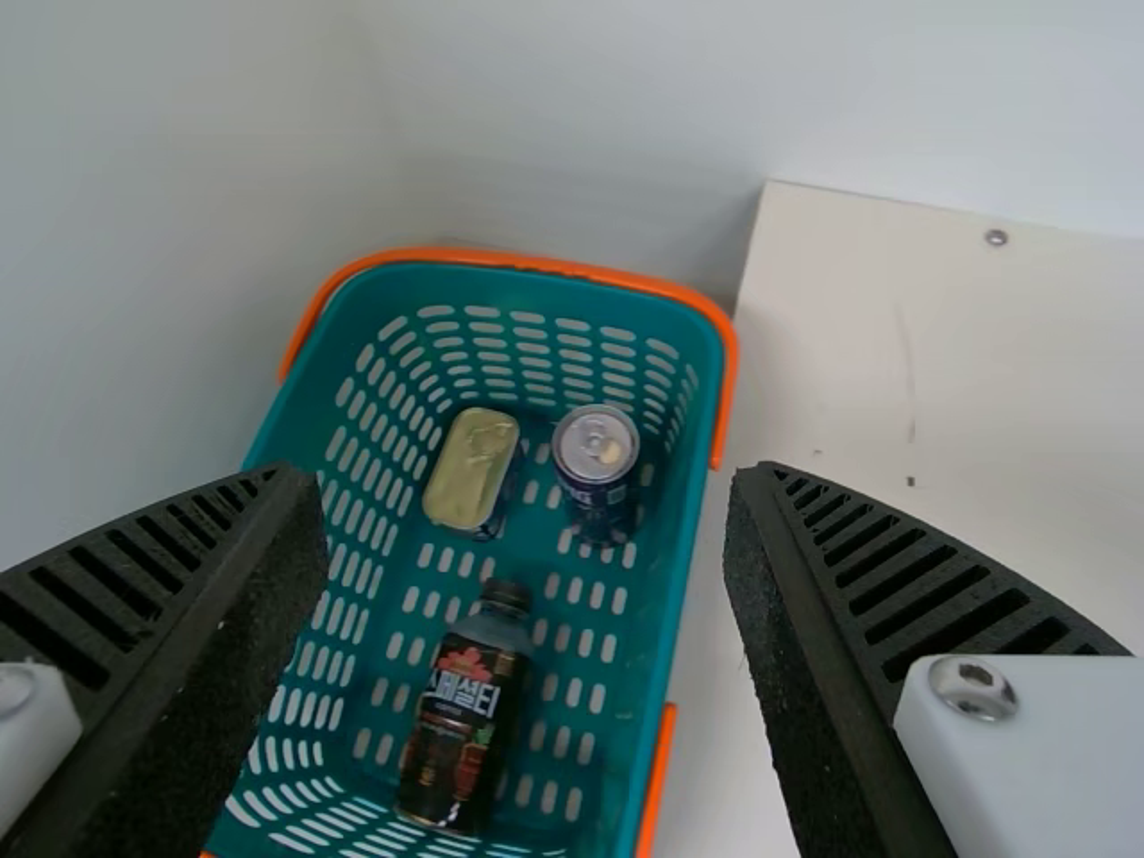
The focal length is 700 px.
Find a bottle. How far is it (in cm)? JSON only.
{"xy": [471, 701], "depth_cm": 46.0}
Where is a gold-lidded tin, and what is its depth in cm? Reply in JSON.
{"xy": [474, 472], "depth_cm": 55.3}
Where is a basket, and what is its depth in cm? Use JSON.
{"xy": [431, 331], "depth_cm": 53.8}
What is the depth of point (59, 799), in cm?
6.1
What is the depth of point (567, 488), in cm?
46.0
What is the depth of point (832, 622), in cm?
8.3
